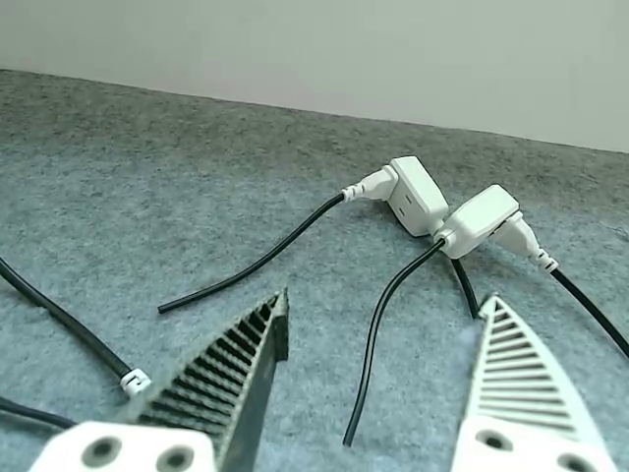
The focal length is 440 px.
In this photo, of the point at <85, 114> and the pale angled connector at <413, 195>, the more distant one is the point at <85, 114>.
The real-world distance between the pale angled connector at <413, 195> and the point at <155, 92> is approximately 9.6 inches.
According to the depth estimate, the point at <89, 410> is 6.9 inches from the camera.
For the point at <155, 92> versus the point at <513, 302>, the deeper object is the point at <155, 92>.
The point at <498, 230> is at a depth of 10.3 inches.
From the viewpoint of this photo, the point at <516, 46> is 14.2 inches away.
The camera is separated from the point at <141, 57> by 14.6 inches.
